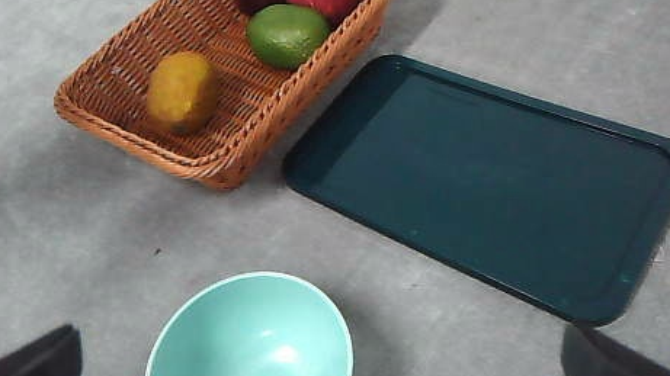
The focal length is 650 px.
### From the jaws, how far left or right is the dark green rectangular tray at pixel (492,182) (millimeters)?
124 millimeters to the right

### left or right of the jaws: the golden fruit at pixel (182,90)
Left

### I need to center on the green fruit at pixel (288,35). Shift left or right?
Left

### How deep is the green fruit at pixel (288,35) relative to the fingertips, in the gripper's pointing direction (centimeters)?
44.6 centimeters

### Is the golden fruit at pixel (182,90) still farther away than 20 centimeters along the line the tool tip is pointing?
Yep

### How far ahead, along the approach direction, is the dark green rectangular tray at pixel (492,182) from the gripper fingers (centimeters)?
34.2 centimeters

